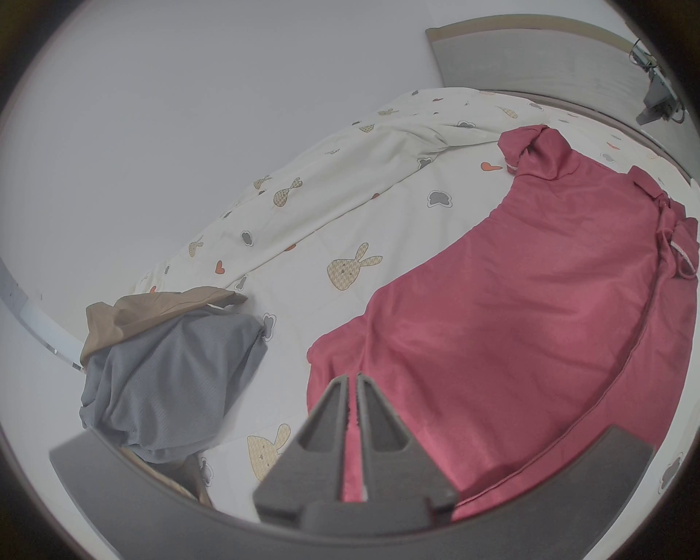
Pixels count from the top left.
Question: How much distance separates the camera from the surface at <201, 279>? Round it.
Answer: About 0.50 m

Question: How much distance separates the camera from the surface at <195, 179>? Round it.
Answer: About 0.58 m

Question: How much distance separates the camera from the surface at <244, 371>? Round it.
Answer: About 0.23 m

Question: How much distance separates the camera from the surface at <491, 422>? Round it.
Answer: About 0.09 m

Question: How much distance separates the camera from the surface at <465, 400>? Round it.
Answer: About 0.11 m

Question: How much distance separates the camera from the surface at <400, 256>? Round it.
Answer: About 0.24 m

